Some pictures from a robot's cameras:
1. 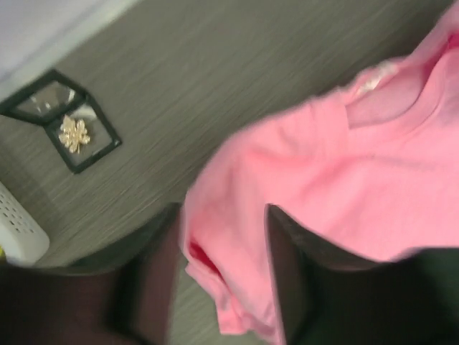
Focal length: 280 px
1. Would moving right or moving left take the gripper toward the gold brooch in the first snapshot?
left
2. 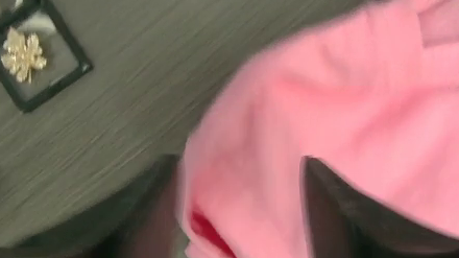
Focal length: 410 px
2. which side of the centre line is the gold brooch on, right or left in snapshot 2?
left
